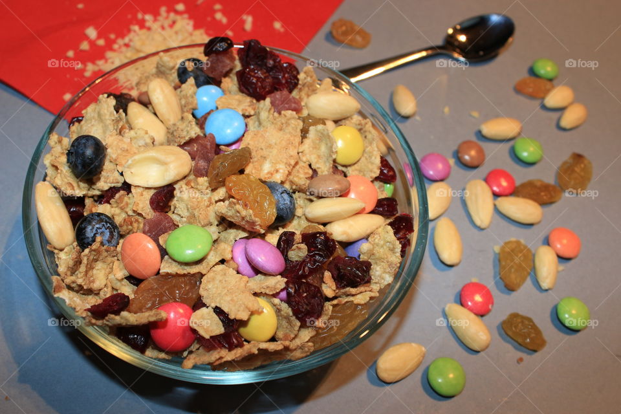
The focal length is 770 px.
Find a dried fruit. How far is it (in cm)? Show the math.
Pixel: (165, 292)
Endpoints: (129, 301), (200, 283)
Span in the image = √((200 − 129)² + (301 − 283)²) = 73 px
True span ≈ 2.3 cm
Distance from the camera = focal length × true span / span in the image = 770 × 2.3 / 73 = 24.3 cm
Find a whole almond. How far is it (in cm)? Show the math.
Pixel: (157, 166)
Endpoints: (123, 174), (191, 160)
Span in the image = √((191 − 123)² + (174 − 160)²) = 69 px
True span ≈ 2.3 cm
Distance from the camera = focal length × true span / span in the image = 770 × 2.3 / 69 = 25.7 cm
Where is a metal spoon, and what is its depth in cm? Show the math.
Pixel: (455, 45)
Endpoints: (345, 75), (514, 27)
Span in the image = √((514 − 345)² + (75 − 27)²) = 176 px
True span ≈ 8.2 cm
Distance from the camera = focal length × true span / span in the image = 770 × 8.2 / 176 = 35.9 cm
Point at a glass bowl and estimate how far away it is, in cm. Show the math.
Pixel: (272, 370)
Endpoints: (22, 209), (424, 244)
Span in the image = √((424 − 22)² + (244 − 209)²) = 404 px
True span ≈ 13.9 cm
Distance from the camera = focal length × true span / span in the image = 770 × 13.9 / 404 = 26.5 cm
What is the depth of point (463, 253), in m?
0.32
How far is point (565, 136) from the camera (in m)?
0.35
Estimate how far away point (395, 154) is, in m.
0.29
